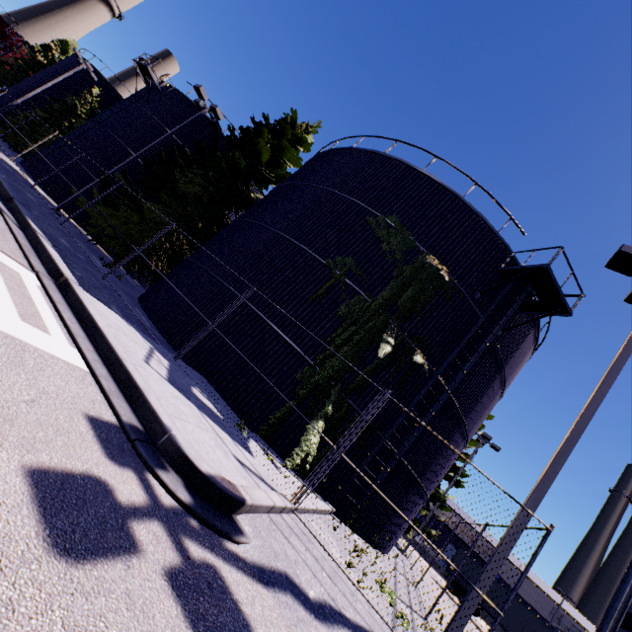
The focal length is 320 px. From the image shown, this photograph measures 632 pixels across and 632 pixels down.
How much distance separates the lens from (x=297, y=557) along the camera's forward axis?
4.61 m

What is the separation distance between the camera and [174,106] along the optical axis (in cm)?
2392

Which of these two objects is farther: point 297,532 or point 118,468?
point 297,532

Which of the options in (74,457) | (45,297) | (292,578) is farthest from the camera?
(45,297)

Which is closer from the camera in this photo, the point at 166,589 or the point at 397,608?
the point at 166,589

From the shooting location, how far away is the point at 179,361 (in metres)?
8.92

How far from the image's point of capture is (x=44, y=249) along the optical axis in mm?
6766

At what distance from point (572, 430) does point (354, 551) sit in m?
5.02

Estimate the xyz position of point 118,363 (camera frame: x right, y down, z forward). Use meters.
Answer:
(-2.97, 0.72, 4.74)

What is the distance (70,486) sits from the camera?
92.7 inches

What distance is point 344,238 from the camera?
12391 mm

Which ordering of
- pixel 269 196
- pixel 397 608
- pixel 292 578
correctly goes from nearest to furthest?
pixel 292 578 < pixel 397 608 < pixel 269 196

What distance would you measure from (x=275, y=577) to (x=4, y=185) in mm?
11961

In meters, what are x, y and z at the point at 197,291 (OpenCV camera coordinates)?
(-4.68, -0.95, 12.42)

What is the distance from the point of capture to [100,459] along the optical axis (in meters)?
2.91

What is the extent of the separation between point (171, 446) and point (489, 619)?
204 feet

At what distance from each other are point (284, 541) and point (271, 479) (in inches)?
72.1

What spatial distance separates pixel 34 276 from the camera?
18.2 feet

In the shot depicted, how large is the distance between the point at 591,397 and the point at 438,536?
59636mm

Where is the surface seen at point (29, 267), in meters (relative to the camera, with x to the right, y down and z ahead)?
(-5.24, -0.89, 5.77)

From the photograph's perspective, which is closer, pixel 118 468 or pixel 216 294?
pixel 118 468

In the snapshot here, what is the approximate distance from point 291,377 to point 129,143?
892 inches

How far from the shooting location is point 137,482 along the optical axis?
3.10 metres
